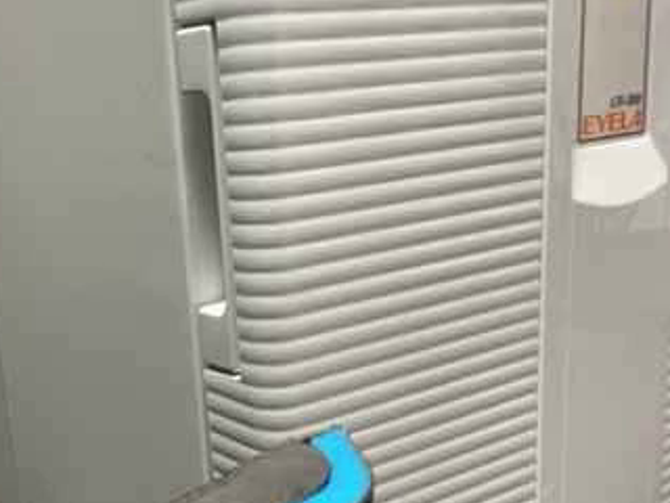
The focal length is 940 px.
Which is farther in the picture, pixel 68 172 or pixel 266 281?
pixel 68 172

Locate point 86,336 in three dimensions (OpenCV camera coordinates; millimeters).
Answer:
(-96, 32, 357)

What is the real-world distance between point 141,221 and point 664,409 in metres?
0.23

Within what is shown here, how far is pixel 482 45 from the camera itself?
30.4cm

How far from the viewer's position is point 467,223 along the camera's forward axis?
0.31 m

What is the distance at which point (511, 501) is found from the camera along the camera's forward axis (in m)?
0.34

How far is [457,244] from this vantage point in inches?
12.20

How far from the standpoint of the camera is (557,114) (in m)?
0.33

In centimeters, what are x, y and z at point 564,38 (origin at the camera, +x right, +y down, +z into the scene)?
(7.2, -6.8, 32.8)

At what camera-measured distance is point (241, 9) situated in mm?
256

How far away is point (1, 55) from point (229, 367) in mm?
179

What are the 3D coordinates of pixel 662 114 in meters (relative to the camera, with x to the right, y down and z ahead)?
(0.117, -0.048, 0.370)

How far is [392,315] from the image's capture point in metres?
0.30

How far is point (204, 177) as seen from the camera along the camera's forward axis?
0.935 ft

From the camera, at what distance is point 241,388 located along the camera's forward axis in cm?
28.1

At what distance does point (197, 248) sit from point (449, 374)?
0.09 m

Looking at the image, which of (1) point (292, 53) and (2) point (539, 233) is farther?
(2) point (539, 233)

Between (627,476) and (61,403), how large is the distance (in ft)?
0.76

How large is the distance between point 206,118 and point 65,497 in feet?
0.69
